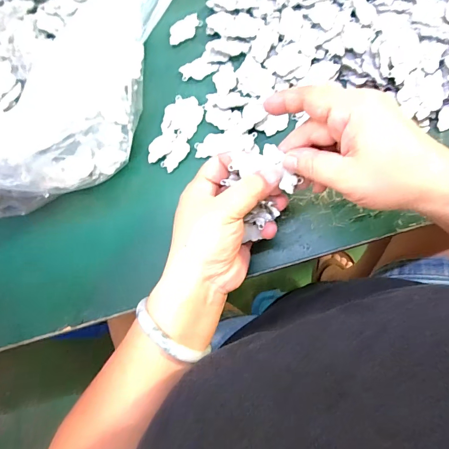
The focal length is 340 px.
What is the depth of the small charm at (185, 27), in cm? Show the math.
Opposite edges: (168, 38), (201, 21)
True size: about 3.8 cm
Size in pixels = sqrt((201 - 168)^2 + (38 - 21)^2) = 37 px
Distance from the camera = focal length * true size / size in pixels = 340 * 3.8 / 37 = 34.9 cm
